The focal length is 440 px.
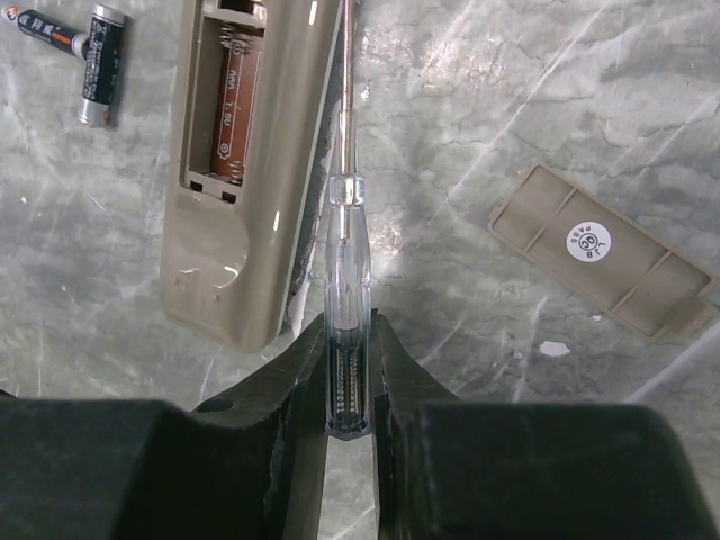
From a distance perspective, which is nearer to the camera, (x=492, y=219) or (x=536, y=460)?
(x=536, y=460)

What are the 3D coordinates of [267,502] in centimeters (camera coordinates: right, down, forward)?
(-1.4, 3.3, 6.2)

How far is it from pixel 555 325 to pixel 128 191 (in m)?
0.168

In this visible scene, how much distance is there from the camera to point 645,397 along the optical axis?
128 mm

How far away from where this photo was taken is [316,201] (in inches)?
5.93

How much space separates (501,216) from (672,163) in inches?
1.74

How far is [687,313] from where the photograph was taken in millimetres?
116

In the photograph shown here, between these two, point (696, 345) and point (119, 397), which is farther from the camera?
point (119, 397)

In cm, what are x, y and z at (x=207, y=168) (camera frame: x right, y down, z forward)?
(-5.2, -3.2, 14.3)

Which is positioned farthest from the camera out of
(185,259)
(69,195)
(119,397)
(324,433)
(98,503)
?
(119,397)

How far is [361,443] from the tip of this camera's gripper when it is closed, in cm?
5.2

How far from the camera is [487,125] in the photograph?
0.126 meters

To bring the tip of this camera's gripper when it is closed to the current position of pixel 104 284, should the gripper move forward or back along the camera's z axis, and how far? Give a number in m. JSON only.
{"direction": "forward", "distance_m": 0.049}

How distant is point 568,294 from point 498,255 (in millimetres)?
23

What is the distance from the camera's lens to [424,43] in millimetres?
127

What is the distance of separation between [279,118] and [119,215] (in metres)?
0.099

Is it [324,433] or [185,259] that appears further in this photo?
[185,259]

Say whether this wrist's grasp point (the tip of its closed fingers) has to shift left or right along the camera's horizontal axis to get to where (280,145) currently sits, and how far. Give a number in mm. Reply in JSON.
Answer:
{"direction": "left", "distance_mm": 21}

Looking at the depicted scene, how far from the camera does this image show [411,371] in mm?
94

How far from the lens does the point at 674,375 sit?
123 mm

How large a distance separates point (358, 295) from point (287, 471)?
0.217 ft

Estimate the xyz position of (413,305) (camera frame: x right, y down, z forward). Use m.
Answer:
(0.015, 0.013, 0.147)

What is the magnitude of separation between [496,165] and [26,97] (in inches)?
7.81

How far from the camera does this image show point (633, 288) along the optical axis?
0.120m

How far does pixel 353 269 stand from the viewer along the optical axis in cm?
12.6

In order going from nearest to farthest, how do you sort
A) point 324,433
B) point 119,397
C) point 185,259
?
point 324,433 < point 185,259 < point 119,397

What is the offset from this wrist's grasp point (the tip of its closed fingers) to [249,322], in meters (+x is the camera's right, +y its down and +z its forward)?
(-0.035, 0.000, 0.000)
